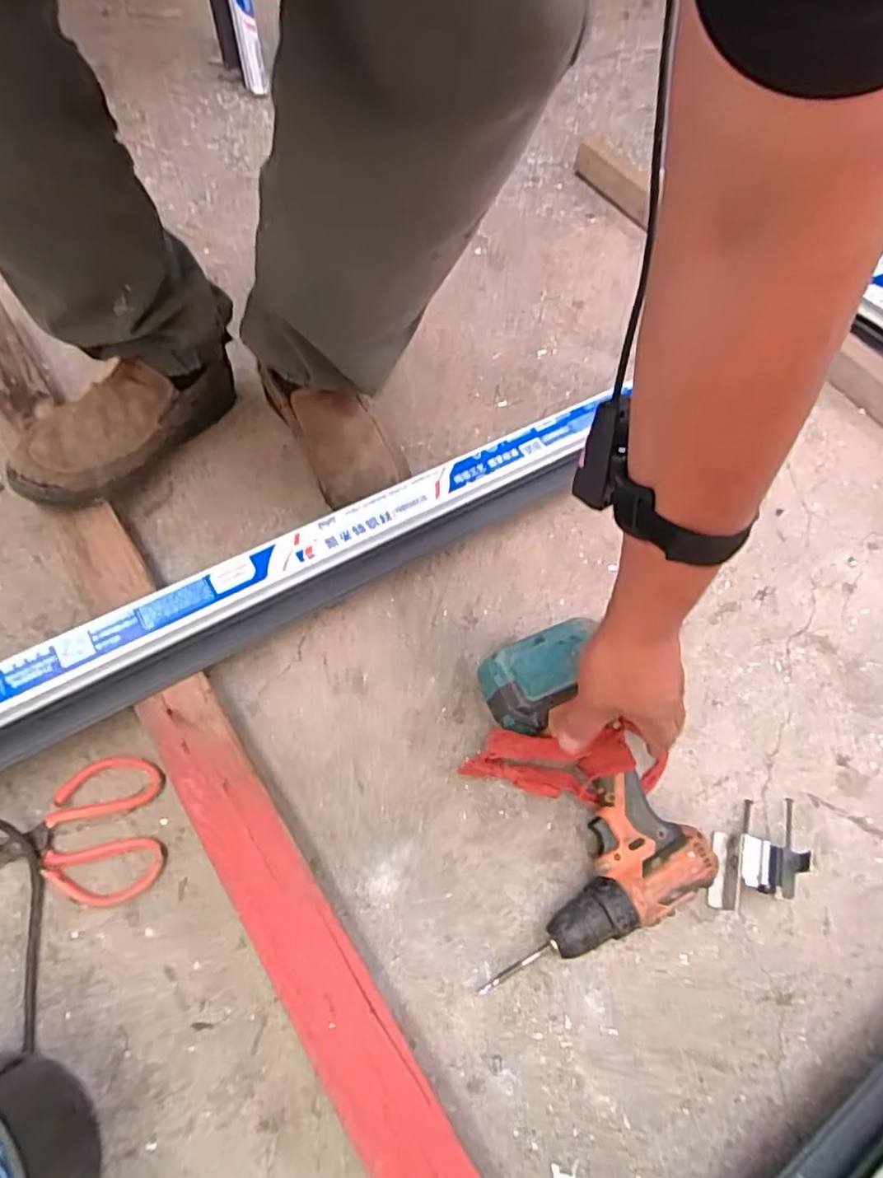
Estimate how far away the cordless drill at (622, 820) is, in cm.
53.6
